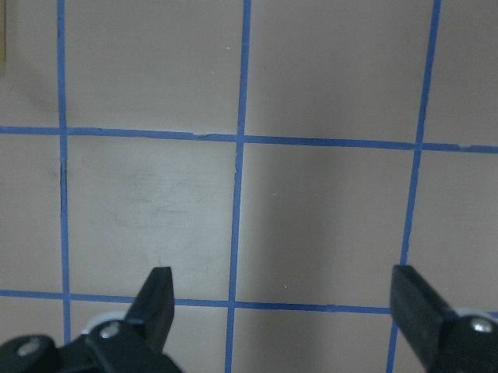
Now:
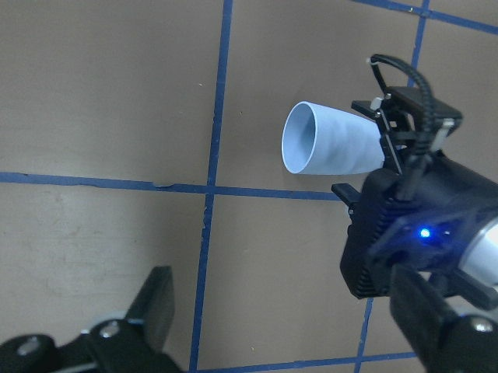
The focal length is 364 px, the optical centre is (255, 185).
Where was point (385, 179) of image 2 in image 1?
moved
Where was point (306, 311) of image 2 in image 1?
[336, 255]
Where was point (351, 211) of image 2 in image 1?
moved
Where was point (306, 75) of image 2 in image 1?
[322, 31]
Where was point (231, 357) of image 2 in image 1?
[266, 293]
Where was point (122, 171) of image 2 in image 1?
[168, 124]
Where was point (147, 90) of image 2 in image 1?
[185, 57]
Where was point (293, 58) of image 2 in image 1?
[309, 17]
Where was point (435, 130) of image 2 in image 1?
moved
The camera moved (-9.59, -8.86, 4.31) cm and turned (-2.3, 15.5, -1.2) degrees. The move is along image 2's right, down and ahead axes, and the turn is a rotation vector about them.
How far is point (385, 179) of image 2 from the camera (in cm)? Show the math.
In image 1: it moved, so can't triangulate
Estimated depth ≈ 23.4 cm
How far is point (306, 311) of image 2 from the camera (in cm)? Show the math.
In image 1: (336, 255)
Lens distortion: small
With the camera's turn undone = (336, 255) rotated by (2.3, -15.5, 1.2) degrees = (235, 239)
Shift in y = 239 - 311 = -72 px
Pixels from centre = 239 - 185 = 54 px
Depth = (focal length * move down - pixels from centre * move ahead) / shift = (364 * (-8.86) - 54 * 4.31) / (-72) = (-3225.04 - 232.74) / (-72) = -3457.78 / (-72) = 48.0 cm
